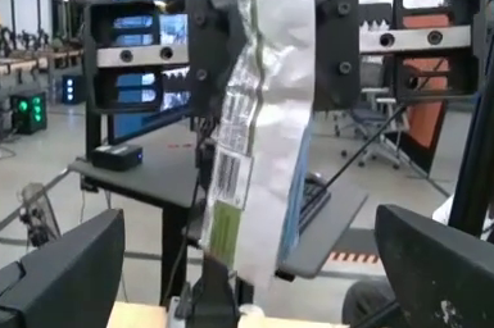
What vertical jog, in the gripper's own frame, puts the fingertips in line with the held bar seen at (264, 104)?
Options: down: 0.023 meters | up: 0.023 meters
up: 0.023 meters
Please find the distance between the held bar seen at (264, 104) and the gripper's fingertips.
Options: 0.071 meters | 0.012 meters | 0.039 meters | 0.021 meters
0.039 meters
